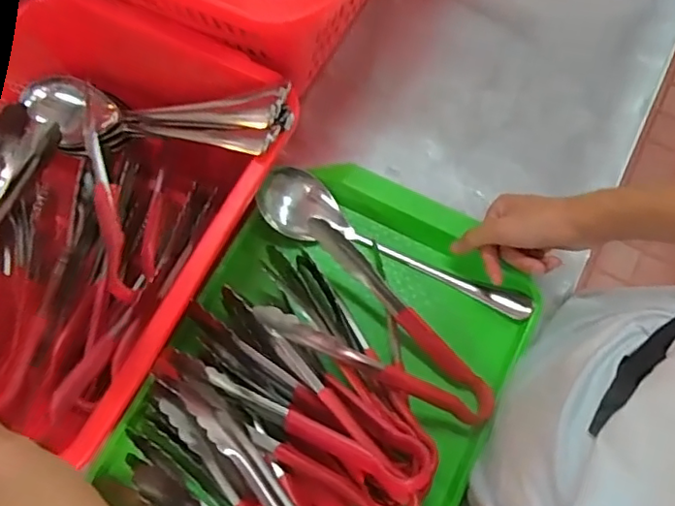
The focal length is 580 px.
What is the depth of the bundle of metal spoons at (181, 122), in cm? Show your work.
Edges: (27, 113), (291, 120)
Real size ≈ 25.4 cm
Size in the image = √((291 − 27)² + (120 − 113)²) = 264 px
Depth = focal length × real size ÷ size in the image = 580 × 25.4 ÷ 264 = 55.8 cm
